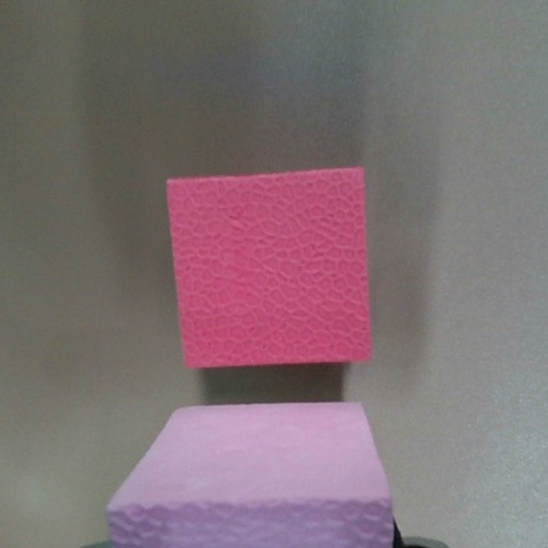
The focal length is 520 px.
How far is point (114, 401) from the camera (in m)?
0.250
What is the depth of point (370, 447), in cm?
13.5
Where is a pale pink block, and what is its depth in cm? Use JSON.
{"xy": [251, 523], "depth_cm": 10.9}
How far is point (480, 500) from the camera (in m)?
0.217
